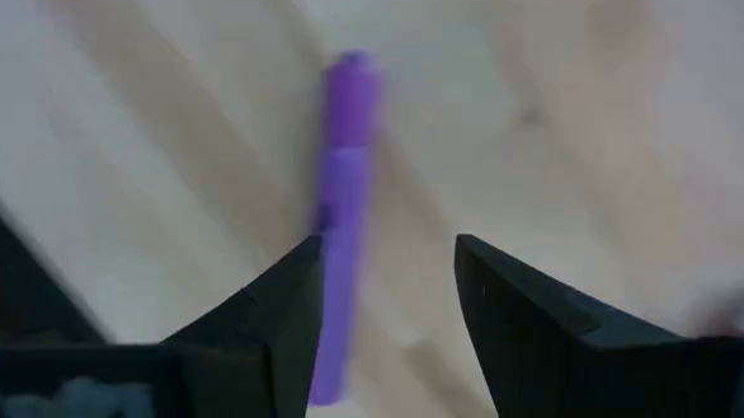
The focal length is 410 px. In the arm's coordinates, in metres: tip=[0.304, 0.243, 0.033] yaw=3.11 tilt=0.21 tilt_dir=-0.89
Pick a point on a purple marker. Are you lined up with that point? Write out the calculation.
Purple marker: pixel (339, 215)
Going straight down, the gripper lands at: (404, 211)
Error right in the image ≈ -0.021 m
Error up in the image ≈ 0.002 m
Image right, in the arm's axes = (cos(yaw), sin(yaw)) = (cos(3.11), sin(3.11)) = (-1.000, 0.032)
Image up, in the arm's axes = (-sin(yaw), cos(yaw)) = (-0.032, -1.000)
Move = error right × image right + error up × image up = -0.021 × (-1.000, 0.032) + 0.002 × (-0.032, -1.000) = (0.021, -0.003) m
New position = tip + move = (0.304, 0.243) + (0.021, -0.003) = (0.325, 0.240) m
Length of the move = √(0.021² + (-0.003)²) = 0.021 m
Lined up (within 0.02 m)? 0.021 ≥ 0.02, so no
